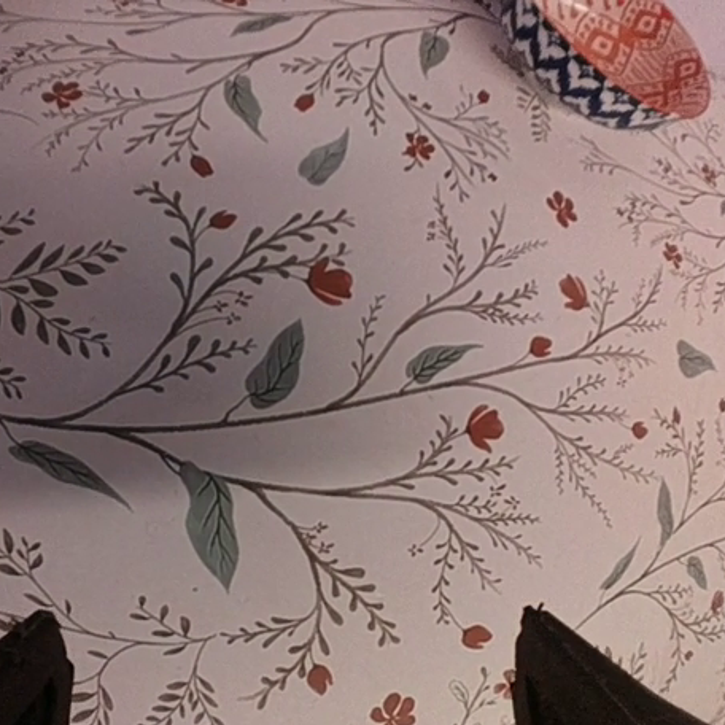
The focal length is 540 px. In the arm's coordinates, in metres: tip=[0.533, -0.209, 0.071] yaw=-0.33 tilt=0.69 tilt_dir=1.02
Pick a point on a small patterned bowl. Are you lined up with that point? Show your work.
Small patterned bowl: at (617, 59)
Going straight down, the gripper lands at: (252, 589)
Offset right in the image ≈ 0.186 m
Offset up in the image ≈ 0.242 m
Image right, in the arm's axes = (cos(yaw), sin(yaw)) = (cos(-0.33), sin(-0.33)) = (0.946, -0.324)
Image up, in the arm's axes = (-sin(yaw), cos(yaw)) = (0.324, 0.946)
Move = offset right × image right + offset up × image up = 0.186 × (0.946, -0.324) + 0.242 × (0.324, 0.946) = (0.254, 0.169) m
New position = tip + move = (0.533, -0.209) + (0.254, 0.169) = (0.787, -0.040) m
Distance to move = √(0.254² + 0.169²) = 0.305 m
Lined up (within 0.02 m)? 0.305 ≥ 0.02, so no
